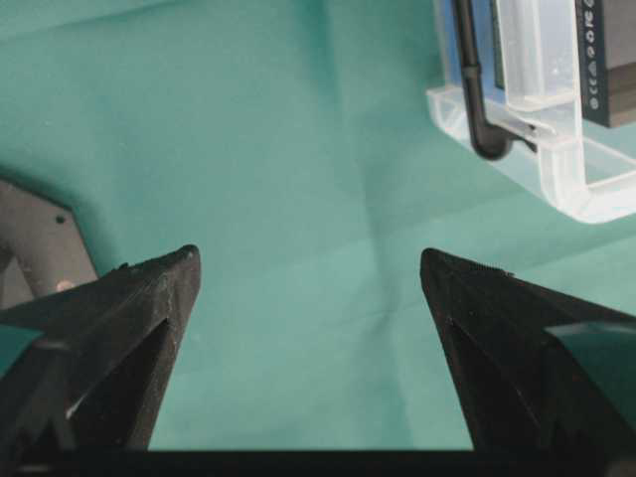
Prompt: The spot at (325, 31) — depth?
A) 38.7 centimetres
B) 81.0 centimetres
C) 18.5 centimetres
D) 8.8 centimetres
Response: A

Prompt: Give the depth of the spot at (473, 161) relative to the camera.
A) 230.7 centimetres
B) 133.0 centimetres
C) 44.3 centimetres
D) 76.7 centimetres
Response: C

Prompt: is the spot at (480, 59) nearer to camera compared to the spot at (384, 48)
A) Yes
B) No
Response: A

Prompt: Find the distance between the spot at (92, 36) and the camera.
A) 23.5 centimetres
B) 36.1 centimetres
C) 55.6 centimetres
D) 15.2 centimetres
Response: B

